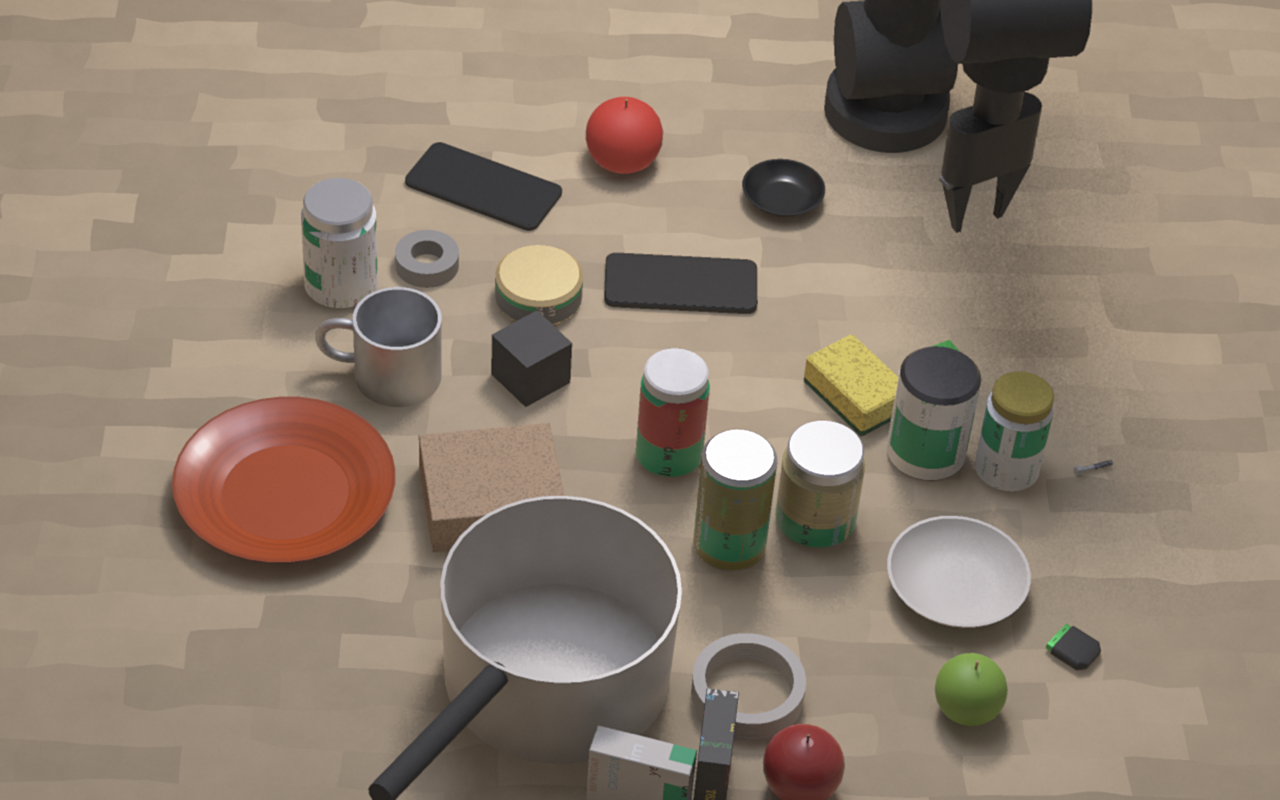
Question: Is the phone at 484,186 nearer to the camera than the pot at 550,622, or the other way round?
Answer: the pot

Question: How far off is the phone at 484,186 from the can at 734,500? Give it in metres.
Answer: 0.55 m

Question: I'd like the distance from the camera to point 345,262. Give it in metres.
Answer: 2.56 m

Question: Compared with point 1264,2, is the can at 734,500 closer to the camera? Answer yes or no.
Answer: yes

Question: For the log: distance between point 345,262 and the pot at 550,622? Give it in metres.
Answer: 0.43 m

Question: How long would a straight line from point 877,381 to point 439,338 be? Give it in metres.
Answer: 0.41 m

